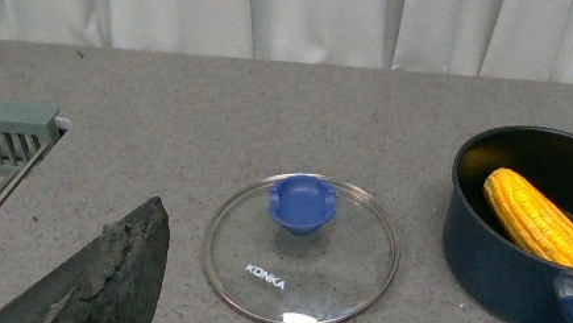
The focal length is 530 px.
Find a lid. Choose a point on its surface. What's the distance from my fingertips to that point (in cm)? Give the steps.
Where the fingertips would meet: at (388, 217), depth ≈ 10.2 cm
Lid: at (302, 252), depth ≈ 45.5 cm
Forward = object depth − fingertip depth = 45.5 − 10.2 = 35.3 cm
Right of the fingertips ≈ -3.9 cm
Down from the fingertips ≈ 9.5 cm
Straight-line distance = √(forward² + right² + down²) = √(35.3² + (-3.9)² + 9.5²) = 36.8 cm
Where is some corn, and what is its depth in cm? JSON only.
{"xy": [539, 228], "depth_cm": 41.2}
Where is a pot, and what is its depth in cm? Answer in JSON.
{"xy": [542, 297], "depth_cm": 37.7}
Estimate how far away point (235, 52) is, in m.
0.744
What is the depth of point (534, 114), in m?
0.674
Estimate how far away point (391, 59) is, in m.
0.743
